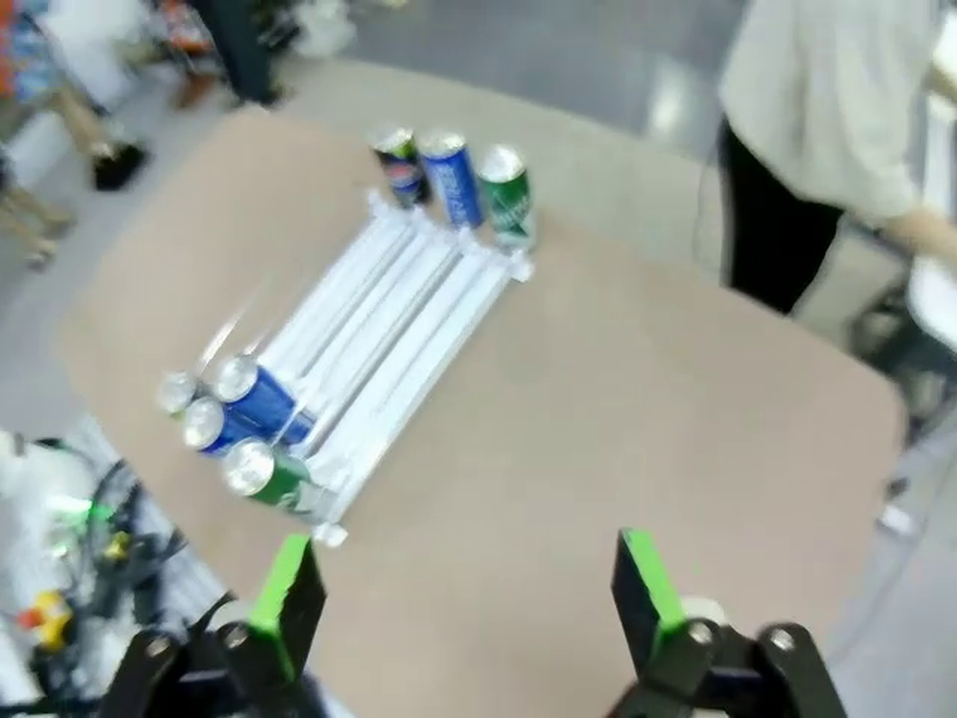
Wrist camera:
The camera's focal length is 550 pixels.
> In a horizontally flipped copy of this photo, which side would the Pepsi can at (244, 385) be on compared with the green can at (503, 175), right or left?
Right
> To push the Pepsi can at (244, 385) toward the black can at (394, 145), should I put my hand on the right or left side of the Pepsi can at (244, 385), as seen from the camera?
Left
